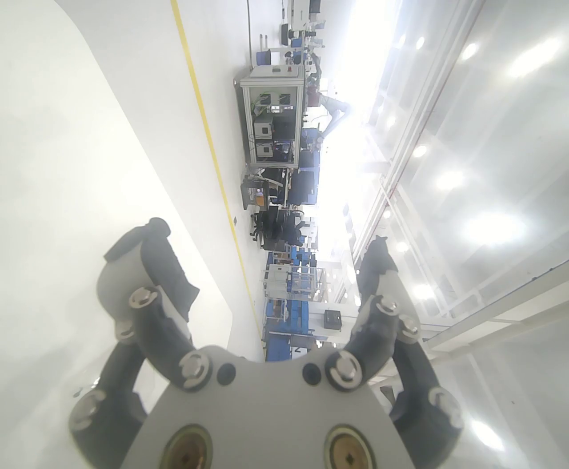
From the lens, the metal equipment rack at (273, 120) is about 289 cm away.
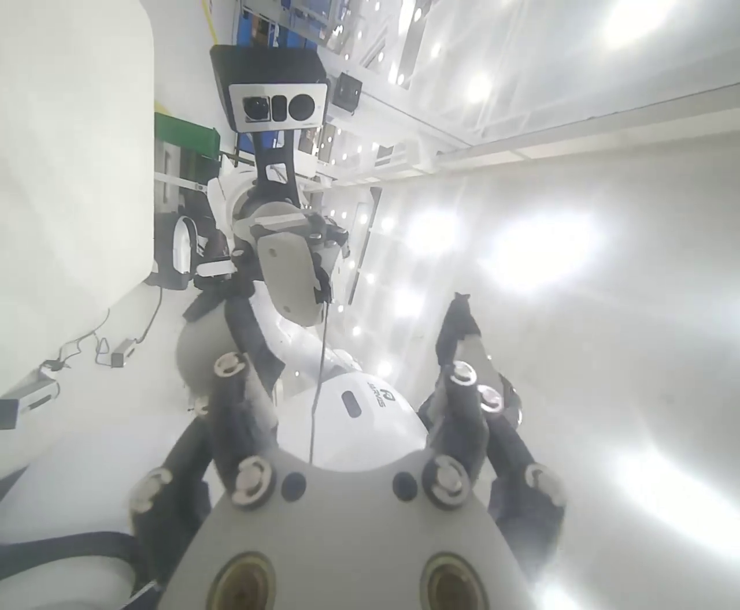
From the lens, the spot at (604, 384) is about 191 cm away.
